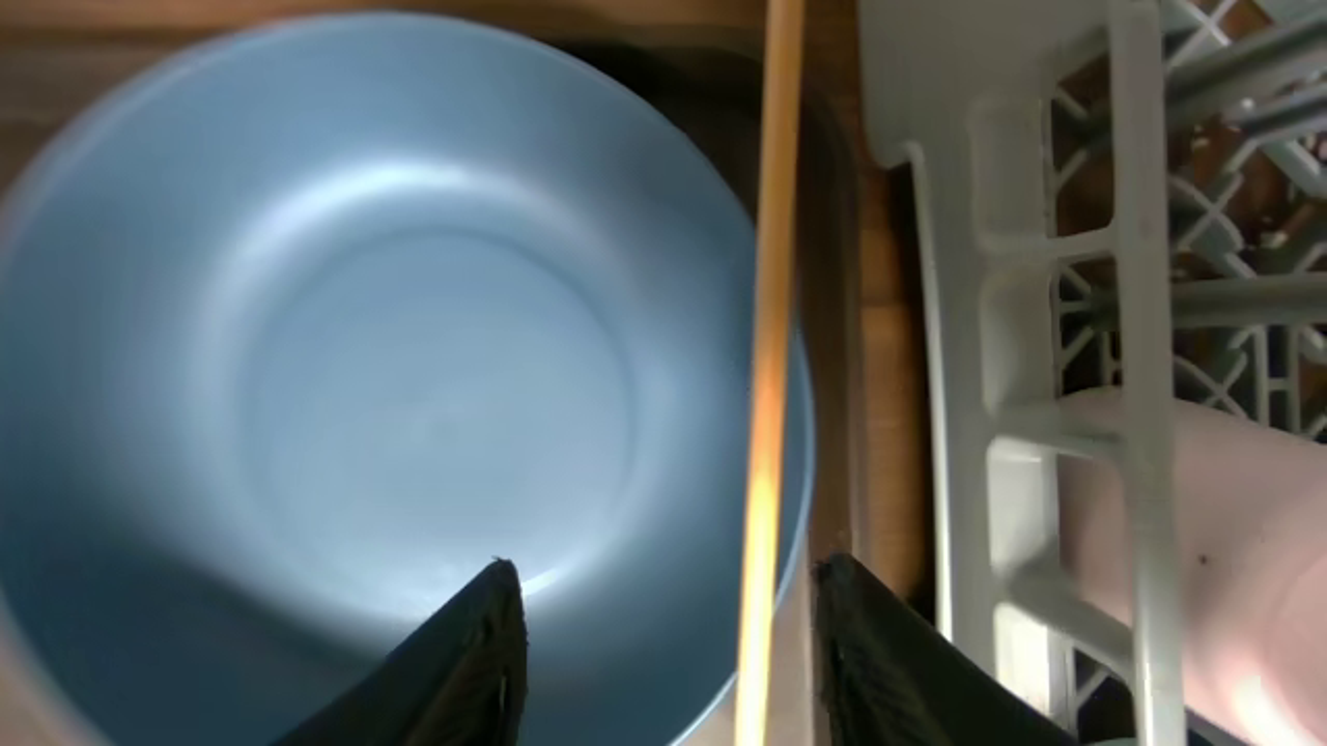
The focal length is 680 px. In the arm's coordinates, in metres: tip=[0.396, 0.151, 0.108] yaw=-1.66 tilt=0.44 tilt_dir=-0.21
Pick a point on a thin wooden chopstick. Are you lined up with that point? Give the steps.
Thin wooden chopstick: at (774, 311)
Going straight down, the gripper lands at: (639, 491)
Offset right in the image: about 0.029 m
Offset up in the image: about 0.048 m
Image right, in the arm's axes = (cos(yaw), sin(yaw)) = (cos(-1.66), sin(-1.66)) = (-0.089, -0.996)
Image up, in the arm's axes = (-sin(yaw), cos(yaw)) = (0.996, -0.089)
Move = offset right * image right + offset up * image up = 0.029 * (-0.089, -0.996) + 0.048 * (0.996, -0.089) = (0.045, -0.033) m
Target = tip + move = (0.396, 0.151) + (0.045, -0.033) = (0.441, 0.118) m
Length of the move = sqrt(0.045^2 + (-0.033)^2) = 0.056 m
Lined up (within 0.02 m)? 0.056 >= 0.02, so no
